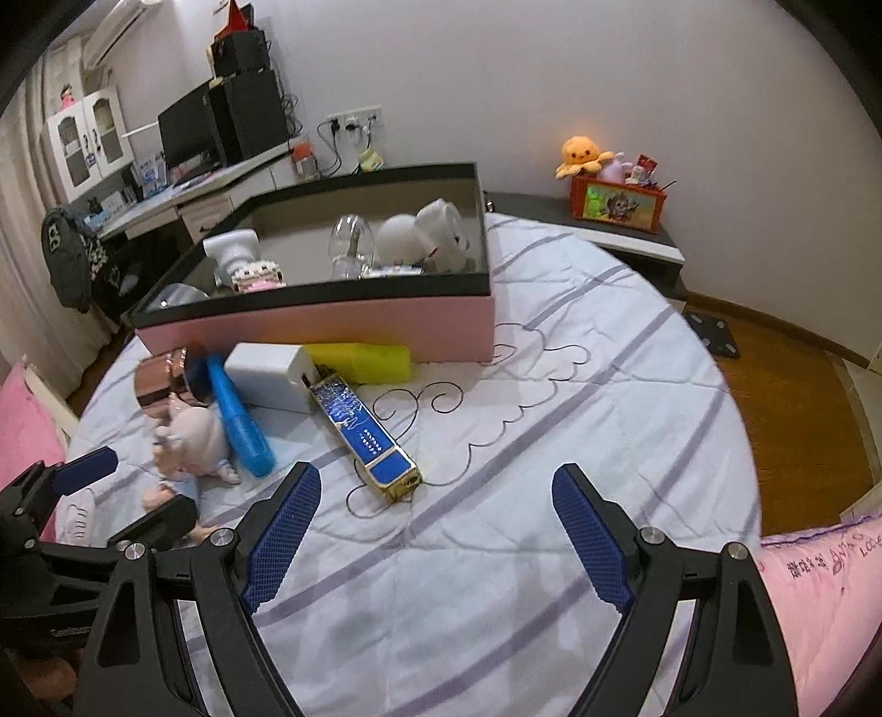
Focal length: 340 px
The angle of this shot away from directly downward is 44°.
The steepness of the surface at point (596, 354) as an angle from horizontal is 0°.
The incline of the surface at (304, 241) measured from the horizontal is 3°.
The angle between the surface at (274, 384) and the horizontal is 86°.
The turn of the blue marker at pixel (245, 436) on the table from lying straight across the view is 45°.
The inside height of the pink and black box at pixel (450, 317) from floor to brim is 2.0 inches.
